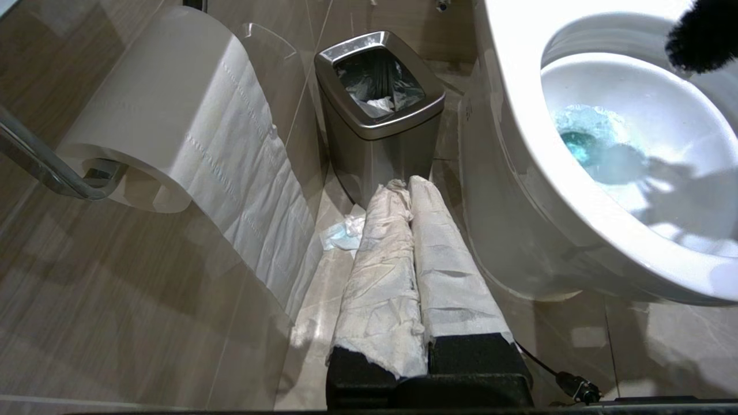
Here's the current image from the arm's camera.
| which nearer point 345,21 vs point 411,41 | point 345,21 |
| point-to-point distance the paper roll at 173,114–point 587,350 | 82.4cm |
| foreground pick, the paper roll at 173,114 vs point 150,320 | the paper roll at 173,114 |
| point 263,298 depth (from camera) | 56.0cm |
| point 587,350-point 37,358 closer to camera | point 37,358 |
| Euclidean distance point 541,25 to point 411,41 | 65.9cm |
| point 541,25 range from camera | 52.3cm |
